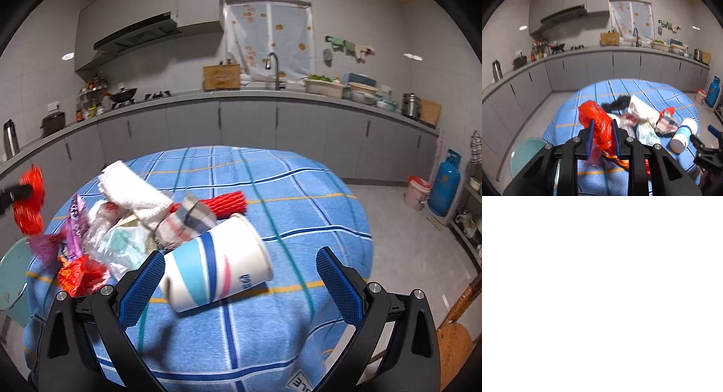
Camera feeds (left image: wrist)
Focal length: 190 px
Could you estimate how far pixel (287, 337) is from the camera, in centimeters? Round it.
Roughly 12 cm.

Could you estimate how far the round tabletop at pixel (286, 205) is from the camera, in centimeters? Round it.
Roughly 28 cm.

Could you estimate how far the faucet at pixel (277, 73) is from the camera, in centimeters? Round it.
Roughly 147 cm.

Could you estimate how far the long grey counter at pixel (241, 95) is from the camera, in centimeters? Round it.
Roughly 121 cm.

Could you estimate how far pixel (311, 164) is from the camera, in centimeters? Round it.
Roughly 38 cm.

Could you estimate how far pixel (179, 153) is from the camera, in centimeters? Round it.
Roughly 52 cm.

